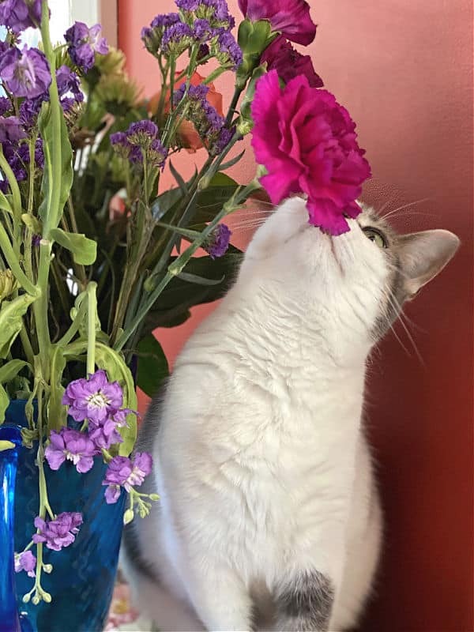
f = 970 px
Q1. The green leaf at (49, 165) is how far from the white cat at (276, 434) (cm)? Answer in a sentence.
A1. The vector from the white cat at (276, 434) to the green leaf at (49, 165) has a length of 19 cm.

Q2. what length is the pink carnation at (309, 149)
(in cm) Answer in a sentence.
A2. Lengthwise, the pink carnation at (309, 149) comes in at around 8 cm.

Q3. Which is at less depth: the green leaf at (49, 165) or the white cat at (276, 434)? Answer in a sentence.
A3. From the camera's viewpoint, the closer of the green leaf at (49, 165) and the white cat at (276, 434) is the green leaf.

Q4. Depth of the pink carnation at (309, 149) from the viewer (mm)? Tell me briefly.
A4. The pink carnation at (309, 149) sits 430 mm from the camera.

